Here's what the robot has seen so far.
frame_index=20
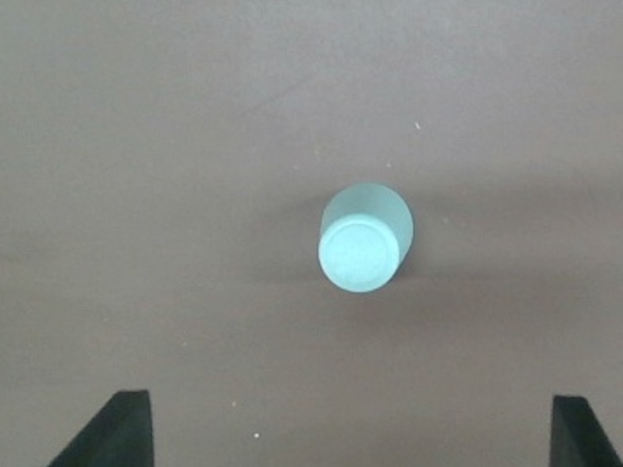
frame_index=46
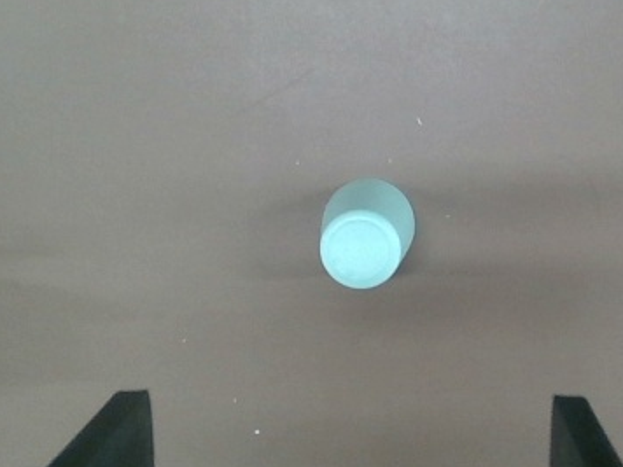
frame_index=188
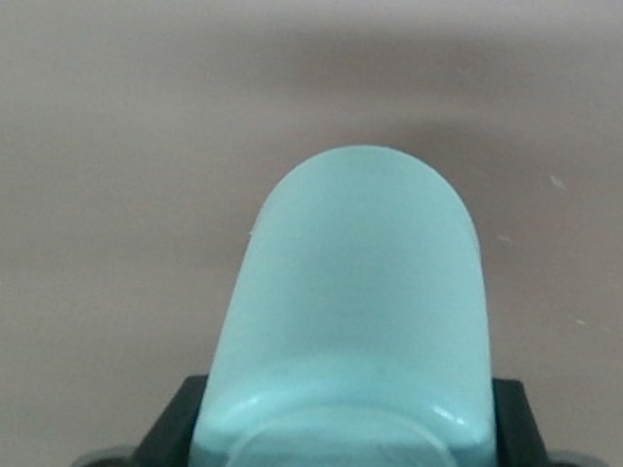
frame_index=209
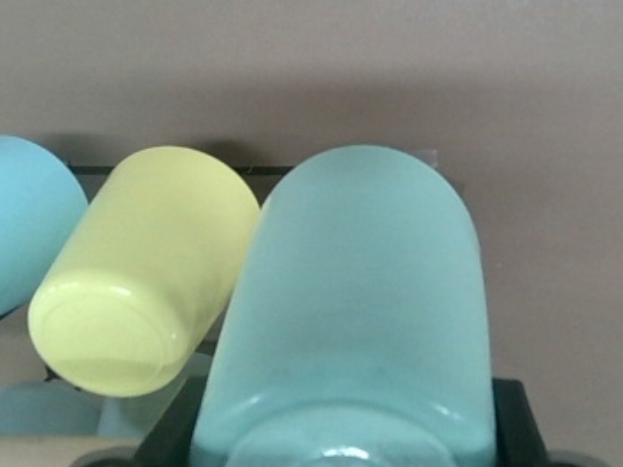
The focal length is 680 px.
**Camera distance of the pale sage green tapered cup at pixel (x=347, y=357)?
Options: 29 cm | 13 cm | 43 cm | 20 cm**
13 cm

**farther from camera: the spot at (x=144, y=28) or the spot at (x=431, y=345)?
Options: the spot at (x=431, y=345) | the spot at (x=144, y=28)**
the spot at (x=144, y=28)

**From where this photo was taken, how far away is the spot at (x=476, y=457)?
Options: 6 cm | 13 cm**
13 cm

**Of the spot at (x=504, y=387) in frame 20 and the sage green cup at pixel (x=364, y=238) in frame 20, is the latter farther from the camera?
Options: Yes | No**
No

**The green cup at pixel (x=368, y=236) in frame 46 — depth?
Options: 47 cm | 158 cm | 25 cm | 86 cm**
47 cm

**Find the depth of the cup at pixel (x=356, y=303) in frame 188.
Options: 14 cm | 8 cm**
14 cm

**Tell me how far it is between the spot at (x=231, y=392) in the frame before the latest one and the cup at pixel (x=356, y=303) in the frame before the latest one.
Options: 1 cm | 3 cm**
3 cm

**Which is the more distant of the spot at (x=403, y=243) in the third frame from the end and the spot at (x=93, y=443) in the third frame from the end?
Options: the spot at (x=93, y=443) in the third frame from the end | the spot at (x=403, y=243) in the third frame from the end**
the spot at (x=403, y=243) in the third frame from the end

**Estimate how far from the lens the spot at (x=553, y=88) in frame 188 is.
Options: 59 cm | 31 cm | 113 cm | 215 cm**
31 cm

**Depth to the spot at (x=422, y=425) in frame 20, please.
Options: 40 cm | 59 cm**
59 cm

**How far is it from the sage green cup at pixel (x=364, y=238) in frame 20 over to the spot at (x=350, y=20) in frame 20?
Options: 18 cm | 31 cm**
18 cm

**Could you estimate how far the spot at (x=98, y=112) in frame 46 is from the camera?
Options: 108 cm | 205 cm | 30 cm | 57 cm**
57 cm

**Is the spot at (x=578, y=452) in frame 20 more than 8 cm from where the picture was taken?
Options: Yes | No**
Yes

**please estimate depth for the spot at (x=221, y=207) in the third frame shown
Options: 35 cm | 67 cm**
35 cm

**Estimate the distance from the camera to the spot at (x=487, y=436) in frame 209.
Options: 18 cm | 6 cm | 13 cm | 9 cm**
13 cm

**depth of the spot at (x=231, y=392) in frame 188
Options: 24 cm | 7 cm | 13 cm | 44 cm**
13 cm

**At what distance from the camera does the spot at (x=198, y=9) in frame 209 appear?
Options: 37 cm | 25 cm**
37 cm

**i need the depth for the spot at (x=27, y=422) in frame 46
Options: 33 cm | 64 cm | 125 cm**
64 cm

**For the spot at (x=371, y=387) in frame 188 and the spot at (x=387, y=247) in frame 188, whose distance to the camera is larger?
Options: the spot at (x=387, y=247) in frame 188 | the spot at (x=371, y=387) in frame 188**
the spot at (x=387, y=247) in frame 188

